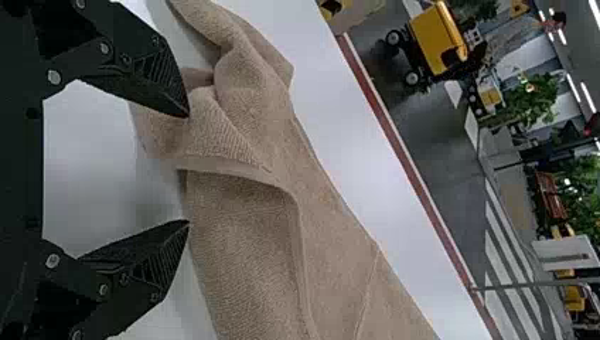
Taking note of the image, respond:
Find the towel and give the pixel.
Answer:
(244,255)

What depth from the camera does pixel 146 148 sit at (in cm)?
24.1

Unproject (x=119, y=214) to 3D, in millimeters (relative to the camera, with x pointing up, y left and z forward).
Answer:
(-32, 125, 211)

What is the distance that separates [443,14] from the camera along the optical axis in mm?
3392

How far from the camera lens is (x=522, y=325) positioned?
409.4 centimetres

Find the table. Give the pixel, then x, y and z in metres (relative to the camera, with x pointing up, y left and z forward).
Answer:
(340,114), at (0.081, -0.060, 0.457)

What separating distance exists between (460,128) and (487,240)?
2.276m

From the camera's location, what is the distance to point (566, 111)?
35.435 feet

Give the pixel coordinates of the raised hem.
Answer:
[241, 170]

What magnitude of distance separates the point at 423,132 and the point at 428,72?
0.743 meters

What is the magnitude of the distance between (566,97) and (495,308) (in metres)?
11.319

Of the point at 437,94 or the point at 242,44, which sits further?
the point at 437,94

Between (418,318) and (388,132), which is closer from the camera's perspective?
(418,318)

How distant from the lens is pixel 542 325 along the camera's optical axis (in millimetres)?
5021

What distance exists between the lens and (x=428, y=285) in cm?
47.3

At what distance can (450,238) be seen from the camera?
10.262 ft

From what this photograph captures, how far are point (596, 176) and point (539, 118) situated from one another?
4.726 meters

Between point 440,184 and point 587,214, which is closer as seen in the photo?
point 440,184

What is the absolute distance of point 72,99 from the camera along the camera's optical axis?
0.216 metres

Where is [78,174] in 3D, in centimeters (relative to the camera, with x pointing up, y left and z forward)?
(-0.4, 14.7, 20.2)
